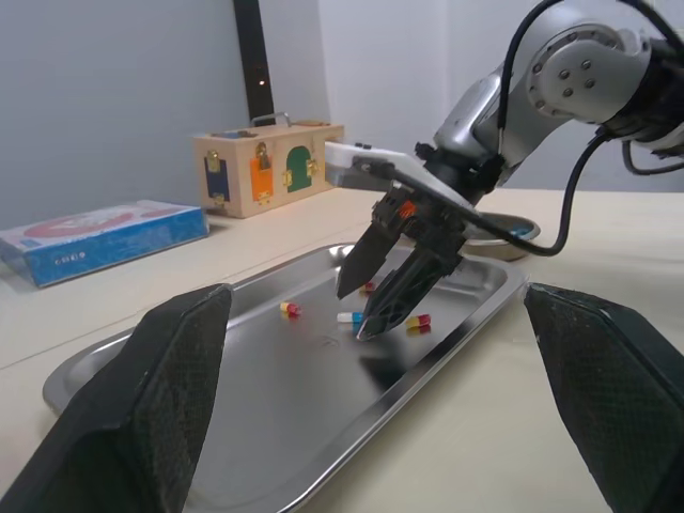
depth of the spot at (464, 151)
About 28.5 centimeters.

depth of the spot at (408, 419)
About 21.9 centimeters.

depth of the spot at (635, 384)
About 6.5 centimeters.

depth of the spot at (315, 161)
About 83.5 centimeters.

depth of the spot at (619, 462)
About 6.9 centimeters.

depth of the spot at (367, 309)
About 30.0 centimeters.

